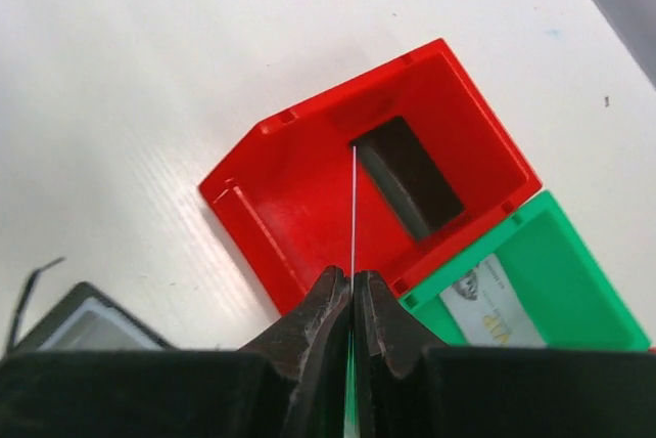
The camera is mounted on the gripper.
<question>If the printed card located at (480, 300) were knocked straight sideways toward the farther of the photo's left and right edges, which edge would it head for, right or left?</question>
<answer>left</answer>
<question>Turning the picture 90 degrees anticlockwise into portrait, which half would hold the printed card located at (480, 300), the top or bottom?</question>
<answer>top</answer>
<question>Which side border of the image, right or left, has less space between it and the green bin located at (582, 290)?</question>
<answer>right</answer>
